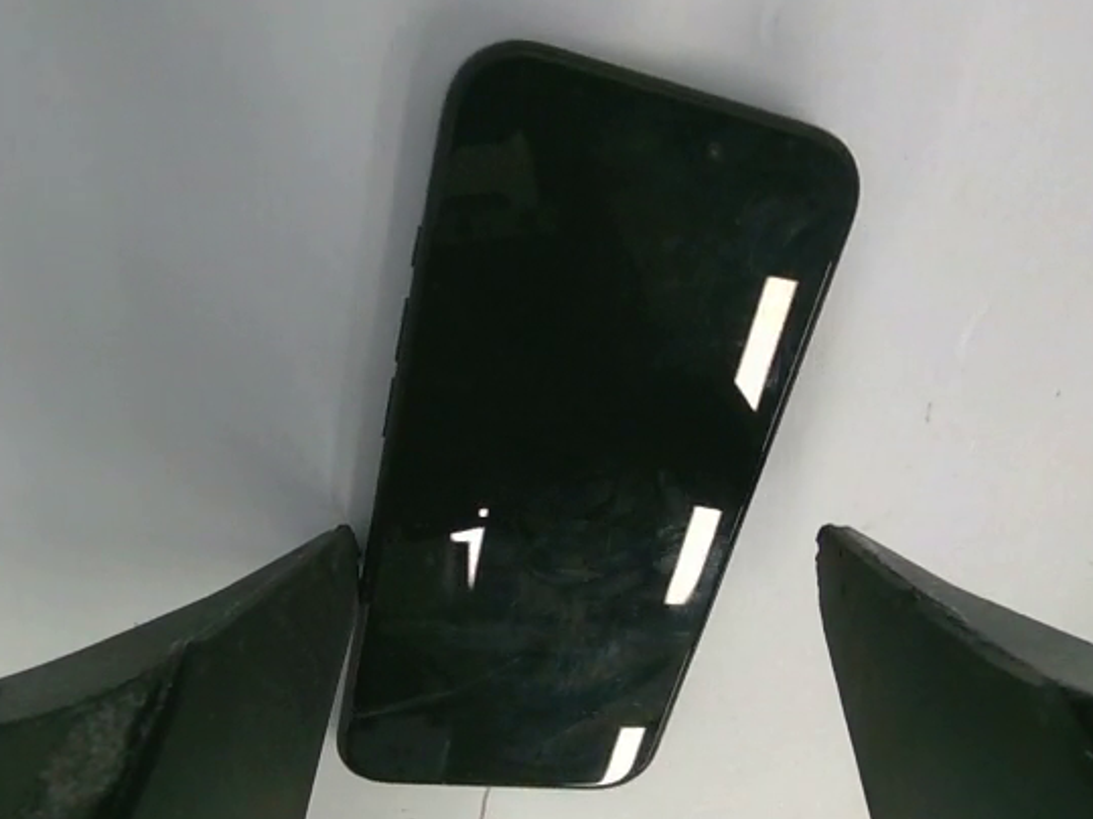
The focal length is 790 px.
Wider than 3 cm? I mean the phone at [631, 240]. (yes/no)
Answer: yes
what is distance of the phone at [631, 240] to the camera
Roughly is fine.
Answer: Depth: 13 cm.
